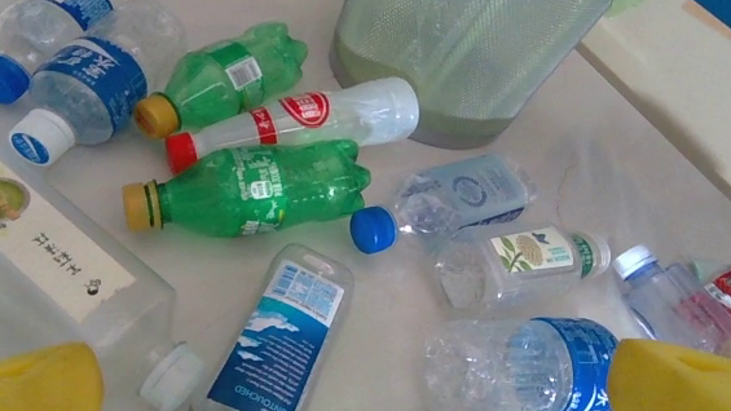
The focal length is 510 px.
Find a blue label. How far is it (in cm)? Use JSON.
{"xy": [590, 341], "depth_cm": 31.4}
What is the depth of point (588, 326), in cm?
32.7
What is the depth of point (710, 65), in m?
0.689
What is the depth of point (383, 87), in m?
0.423
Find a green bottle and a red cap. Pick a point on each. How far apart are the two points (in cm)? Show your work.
Green bottle: at (242, 191), depth ≈ 31.5 cm
Red cap: at (181, 154), depth ≈ 35.1 cm
Offset across the image ≈ 5.5 cm
Depth offset = 35.1 − 31.5 = 3.6 cm
Distance = √(offset across the image² + depth offset²) = √(5.5² + 3.6²) = 6.6 cm
